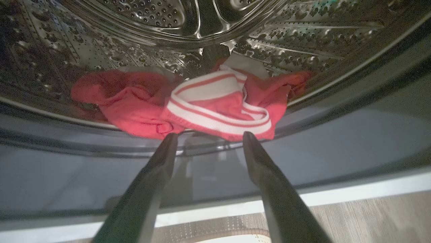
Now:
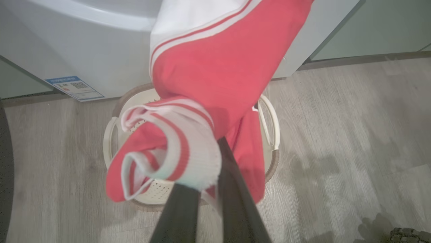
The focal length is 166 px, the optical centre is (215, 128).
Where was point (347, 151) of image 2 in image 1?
out of view
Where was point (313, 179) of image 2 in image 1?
out of view
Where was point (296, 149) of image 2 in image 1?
out of view
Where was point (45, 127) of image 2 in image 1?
out of view
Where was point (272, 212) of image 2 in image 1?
out of view
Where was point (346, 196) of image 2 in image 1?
out of view
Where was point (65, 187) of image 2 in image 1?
out of view
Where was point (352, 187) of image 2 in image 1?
out of view
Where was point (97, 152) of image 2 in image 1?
out of view
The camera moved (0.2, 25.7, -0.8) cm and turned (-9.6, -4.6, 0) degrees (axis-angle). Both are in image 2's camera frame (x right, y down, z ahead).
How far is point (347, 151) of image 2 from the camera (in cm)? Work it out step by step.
In image 1: out of view, so can't triangulate
Depth ≈ 49.9 cm
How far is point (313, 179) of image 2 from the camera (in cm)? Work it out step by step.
In image 1: out of view, so can't triangulate
Depth ≈ 47.0 cm
